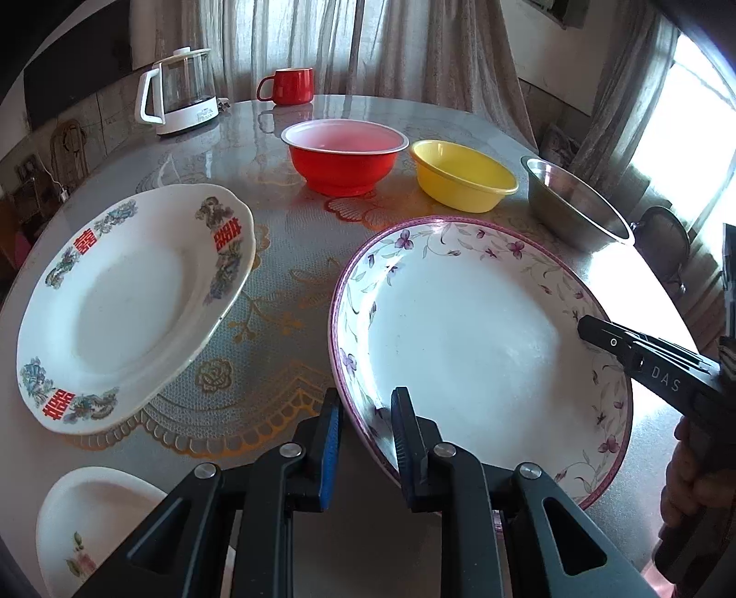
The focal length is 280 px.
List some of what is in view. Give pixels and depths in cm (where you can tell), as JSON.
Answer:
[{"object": "large purple-flowered plate", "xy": [478, 341], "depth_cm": 15.8}, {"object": "yellow bowl", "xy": [462, 175]}, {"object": "glass kettle", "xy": [179, 96]}, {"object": "steel bowl", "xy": [574, 207]}, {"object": "red bowl", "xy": [344, 154], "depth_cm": 18.5}, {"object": "small white flowered dish", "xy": [86, 524]}]

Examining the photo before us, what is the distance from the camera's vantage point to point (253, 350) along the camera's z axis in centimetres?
14.3

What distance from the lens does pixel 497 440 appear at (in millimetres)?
124

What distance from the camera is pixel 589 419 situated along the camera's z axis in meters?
0.13

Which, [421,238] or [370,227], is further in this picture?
[370,227]

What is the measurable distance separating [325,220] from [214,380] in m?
0.15

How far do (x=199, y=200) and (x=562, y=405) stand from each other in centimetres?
27.9

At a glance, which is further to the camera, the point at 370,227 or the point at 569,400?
the point at 370,227

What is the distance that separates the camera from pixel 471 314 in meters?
0.17

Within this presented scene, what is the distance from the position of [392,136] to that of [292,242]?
5.90 inches

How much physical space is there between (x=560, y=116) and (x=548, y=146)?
41.8 cm

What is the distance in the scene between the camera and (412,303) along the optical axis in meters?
0.16

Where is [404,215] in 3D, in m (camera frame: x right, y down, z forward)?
(0.033, -0.092, 0.230)

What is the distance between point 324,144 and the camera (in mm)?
247

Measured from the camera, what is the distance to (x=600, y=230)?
0.649ft

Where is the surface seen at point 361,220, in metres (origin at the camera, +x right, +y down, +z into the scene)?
(-0.003, -0.082, 0.219)

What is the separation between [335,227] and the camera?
0.21 m

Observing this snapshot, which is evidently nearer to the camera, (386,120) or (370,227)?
(370,227)
